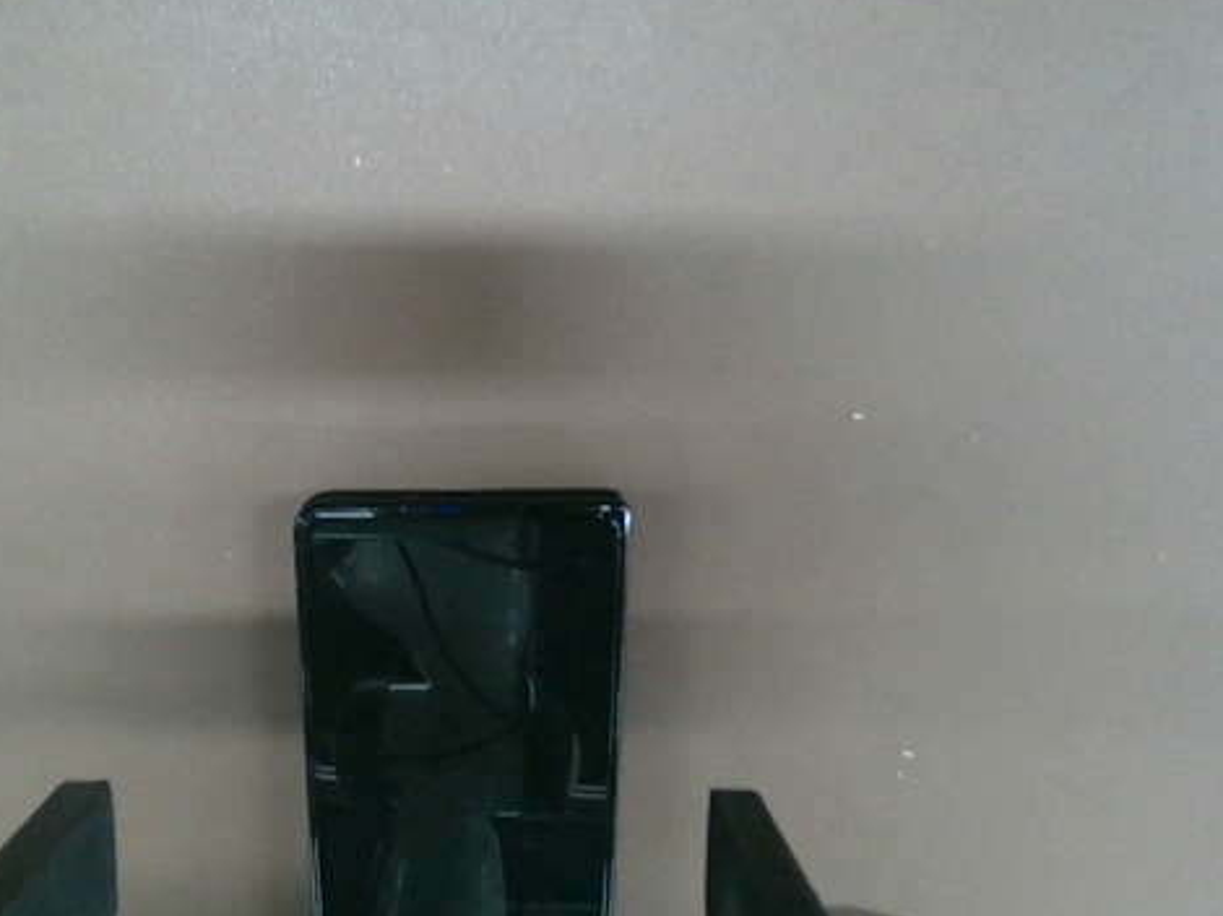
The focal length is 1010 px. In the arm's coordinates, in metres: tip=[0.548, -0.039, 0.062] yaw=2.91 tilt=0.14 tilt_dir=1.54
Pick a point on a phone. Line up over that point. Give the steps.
Phone: pixel (461, 612)
Where the gripper would land: (428, 657)
Gap right in the image ~ 0.008 m
Gap up in the image ~ 0.010 m
Image right, in the arm's axes = (cos(yaw), sin(yaw)) = (cos(2.91), sin(2.91)) = (-0.973, 0.230)
Image up, in the arm's axes = (-sin(yaw), cos(yaw)) = (-0.230, -0.973)
Move = gap right * image right + gap up * image up = 0.008 * (-0.973, 0.230) + 0.010 * (-0.230, -0.973) = (-0.010, -0.008) m
Goal = tip + move = (0.548, -0.039) + (-0.010, -0.008) = (0.538, -0.047) m
Length of the move = sqrt((-0.010)**2 + (-0.008)**2) = 0.013 m
Lined up to begin with (within 0.02 m)? 0.013 < 0.02, so yes
